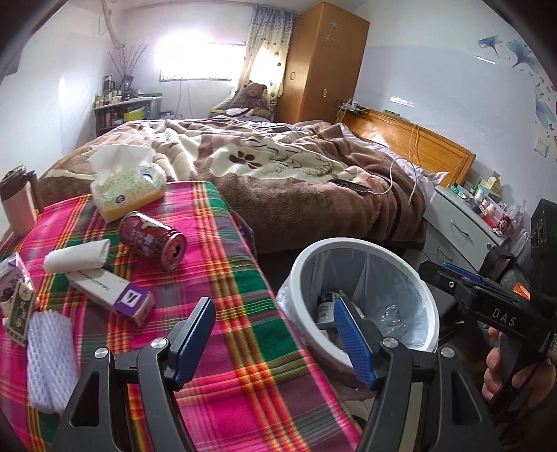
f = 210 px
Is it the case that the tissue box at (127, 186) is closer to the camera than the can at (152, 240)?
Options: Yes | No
No
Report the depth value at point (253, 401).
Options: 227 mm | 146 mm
146 mm
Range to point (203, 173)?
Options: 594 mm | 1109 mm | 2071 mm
594 mm
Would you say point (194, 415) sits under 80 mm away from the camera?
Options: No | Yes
No
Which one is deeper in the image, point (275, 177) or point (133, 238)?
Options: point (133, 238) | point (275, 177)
point (275, 177)
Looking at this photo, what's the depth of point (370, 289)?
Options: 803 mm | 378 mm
378 mm
